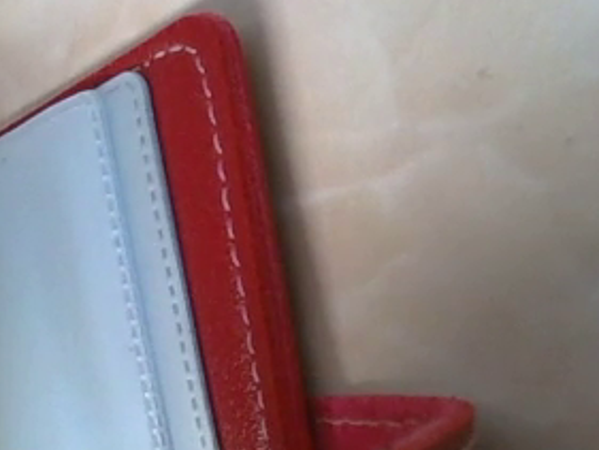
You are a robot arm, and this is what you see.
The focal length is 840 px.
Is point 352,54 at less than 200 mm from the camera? yes
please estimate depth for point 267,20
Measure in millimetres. 90 mm
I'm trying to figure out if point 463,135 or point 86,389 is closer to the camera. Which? point 463,135
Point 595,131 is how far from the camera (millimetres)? 66 mm
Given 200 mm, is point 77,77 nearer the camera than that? yes
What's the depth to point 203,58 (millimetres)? 90 mm
